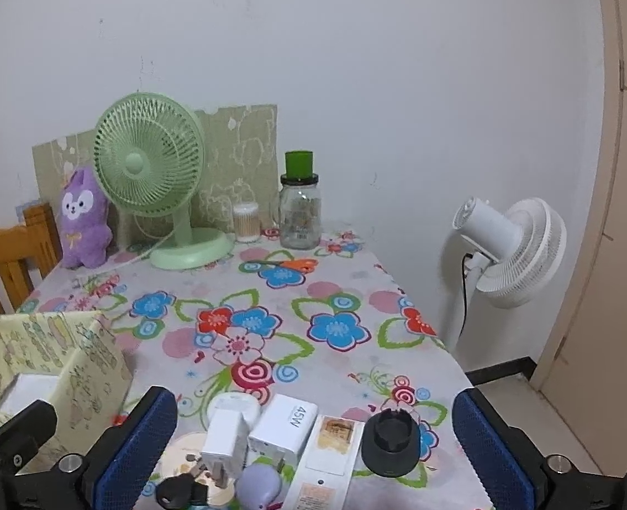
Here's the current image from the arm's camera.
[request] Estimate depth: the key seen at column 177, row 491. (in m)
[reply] 0.204 meters.
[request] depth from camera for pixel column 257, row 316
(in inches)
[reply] 18.0 inches.
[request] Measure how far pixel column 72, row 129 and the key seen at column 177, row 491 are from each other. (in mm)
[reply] 759 millimeters.
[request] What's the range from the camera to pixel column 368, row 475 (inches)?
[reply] 9.4 inches.
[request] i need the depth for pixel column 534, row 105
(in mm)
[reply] 758 millimeters.
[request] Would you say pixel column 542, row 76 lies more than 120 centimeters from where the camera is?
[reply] No.
